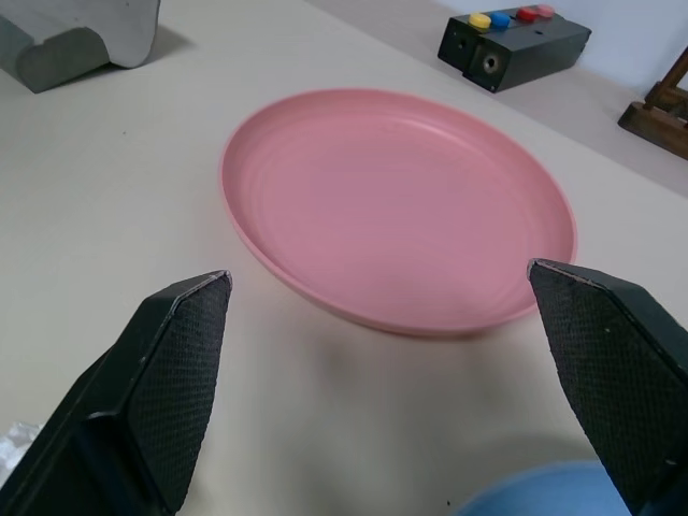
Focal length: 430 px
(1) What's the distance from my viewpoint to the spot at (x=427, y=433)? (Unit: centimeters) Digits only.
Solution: 16.7
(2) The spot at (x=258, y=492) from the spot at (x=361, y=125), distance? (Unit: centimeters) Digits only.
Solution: 25.5
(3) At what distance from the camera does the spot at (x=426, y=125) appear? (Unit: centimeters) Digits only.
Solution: 32.7
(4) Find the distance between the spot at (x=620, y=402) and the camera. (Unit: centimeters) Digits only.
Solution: 7.0
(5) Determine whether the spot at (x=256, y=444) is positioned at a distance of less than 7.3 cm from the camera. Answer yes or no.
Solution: No.
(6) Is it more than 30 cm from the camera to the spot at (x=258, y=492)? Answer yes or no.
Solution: No.
